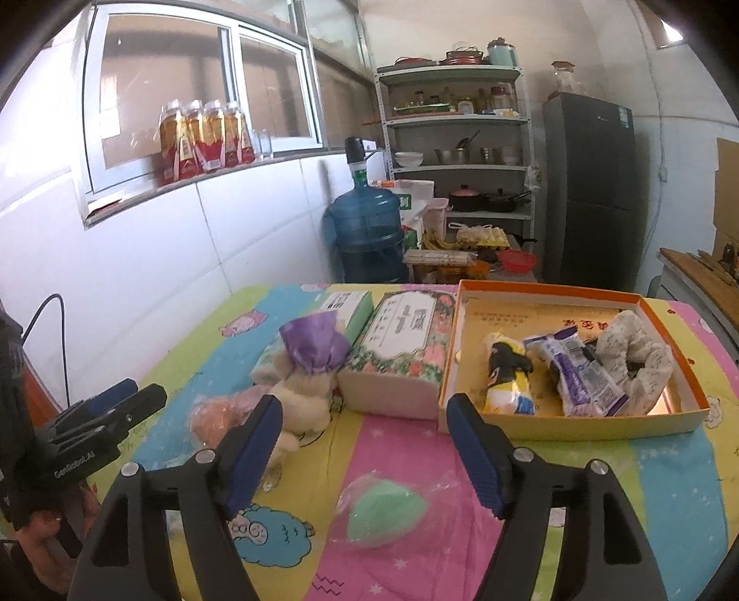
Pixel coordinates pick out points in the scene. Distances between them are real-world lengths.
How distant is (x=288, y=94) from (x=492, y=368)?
1284mm

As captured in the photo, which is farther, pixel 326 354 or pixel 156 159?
pixel 156 159

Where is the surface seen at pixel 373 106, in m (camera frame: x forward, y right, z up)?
(1.772, 0.060, 1.728)

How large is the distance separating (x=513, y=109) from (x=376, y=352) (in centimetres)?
225.6

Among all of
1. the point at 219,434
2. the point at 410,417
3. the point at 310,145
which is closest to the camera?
the point at 219,434

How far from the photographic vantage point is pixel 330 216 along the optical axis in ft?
3.400

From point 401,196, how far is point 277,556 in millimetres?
1373

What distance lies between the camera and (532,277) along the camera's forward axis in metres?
1.021

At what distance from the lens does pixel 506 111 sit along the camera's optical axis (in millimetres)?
1319

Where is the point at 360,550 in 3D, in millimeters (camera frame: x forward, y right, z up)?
(148, -4, -155)

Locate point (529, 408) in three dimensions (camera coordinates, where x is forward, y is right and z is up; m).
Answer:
(0.195, 0.131, -0.069)

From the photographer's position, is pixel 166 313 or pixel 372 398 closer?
pixel 372 398

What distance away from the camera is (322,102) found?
3.233ft

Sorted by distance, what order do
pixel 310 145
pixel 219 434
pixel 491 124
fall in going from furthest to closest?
pixel 491 124
pixel 310 145
pixel 219 434

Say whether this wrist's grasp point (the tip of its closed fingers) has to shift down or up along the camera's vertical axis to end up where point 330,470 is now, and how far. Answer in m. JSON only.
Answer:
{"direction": "down", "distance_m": 0.084}

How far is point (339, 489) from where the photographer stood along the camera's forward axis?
0.193 m

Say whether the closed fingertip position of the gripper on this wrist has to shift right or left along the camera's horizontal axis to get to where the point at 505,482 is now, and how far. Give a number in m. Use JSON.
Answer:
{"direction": "right", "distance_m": 0.038}

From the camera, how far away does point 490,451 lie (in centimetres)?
7.5

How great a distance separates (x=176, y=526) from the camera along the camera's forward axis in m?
0.157

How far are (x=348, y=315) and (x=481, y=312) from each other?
0.621ft

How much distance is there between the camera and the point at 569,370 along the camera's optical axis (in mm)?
201

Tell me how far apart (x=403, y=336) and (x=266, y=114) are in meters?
1.076

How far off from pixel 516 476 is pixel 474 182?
2270mm

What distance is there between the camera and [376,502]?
14.2 cm

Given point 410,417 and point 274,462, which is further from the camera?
point 410,417

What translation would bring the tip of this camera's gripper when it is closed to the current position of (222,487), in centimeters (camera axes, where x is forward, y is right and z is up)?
(-6.6, -4.2, -1.1)

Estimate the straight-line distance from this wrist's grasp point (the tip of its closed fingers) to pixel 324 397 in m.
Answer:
0.112
